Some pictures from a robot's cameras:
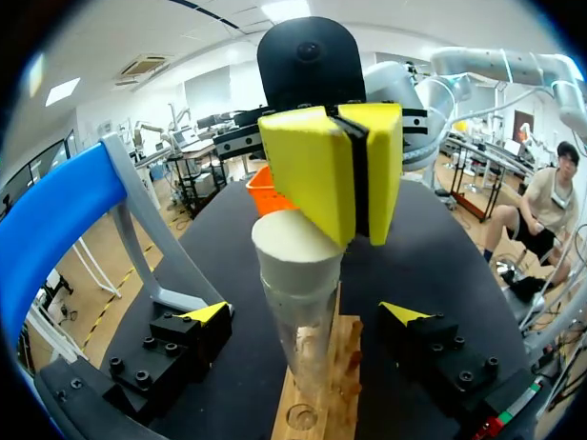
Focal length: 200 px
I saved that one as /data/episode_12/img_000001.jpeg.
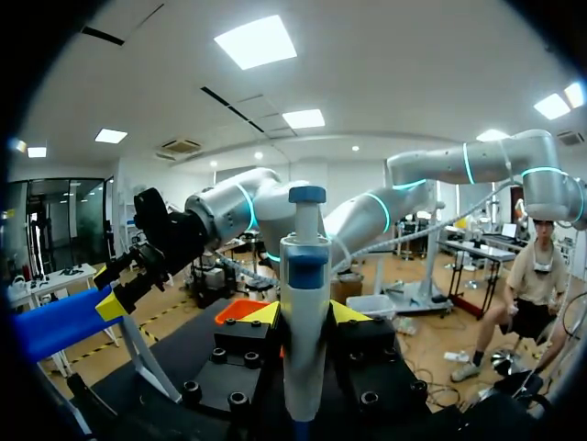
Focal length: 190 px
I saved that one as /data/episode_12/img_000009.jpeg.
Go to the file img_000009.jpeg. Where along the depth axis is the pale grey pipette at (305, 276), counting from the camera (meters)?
0.10
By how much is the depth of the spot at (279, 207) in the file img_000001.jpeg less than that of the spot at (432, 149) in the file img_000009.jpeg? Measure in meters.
3.00
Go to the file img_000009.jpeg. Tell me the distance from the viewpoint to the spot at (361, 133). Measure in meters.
3.29
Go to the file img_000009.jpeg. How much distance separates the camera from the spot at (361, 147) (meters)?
3.98
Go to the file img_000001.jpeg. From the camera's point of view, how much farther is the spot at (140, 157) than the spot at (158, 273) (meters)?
3.20
